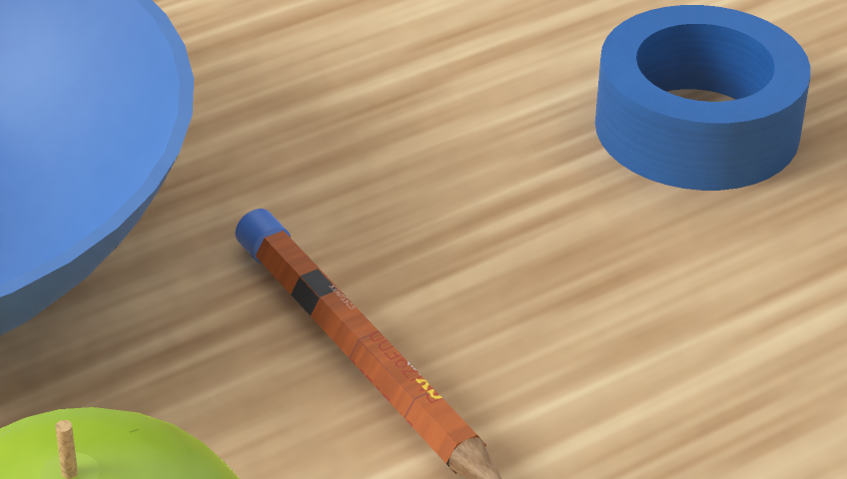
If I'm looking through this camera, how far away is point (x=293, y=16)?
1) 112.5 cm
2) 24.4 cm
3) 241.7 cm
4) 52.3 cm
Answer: 4
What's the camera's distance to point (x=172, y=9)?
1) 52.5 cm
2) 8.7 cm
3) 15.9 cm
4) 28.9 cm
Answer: 1
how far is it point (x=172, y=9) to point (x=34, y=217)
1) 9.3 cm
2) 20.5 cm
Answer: 1
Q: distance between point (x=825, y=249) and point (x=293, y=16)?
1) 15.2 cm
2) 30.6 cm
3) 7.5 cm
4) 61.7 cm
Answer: 1
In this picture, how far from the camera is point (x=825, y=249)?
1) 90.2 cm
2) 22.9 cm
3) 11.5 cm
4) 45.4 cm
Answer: 4
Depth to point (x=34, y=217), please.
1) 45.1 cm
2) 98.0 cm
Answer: 1
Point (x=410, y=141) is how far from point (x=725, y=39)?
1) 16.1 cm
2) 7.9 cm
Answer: 2
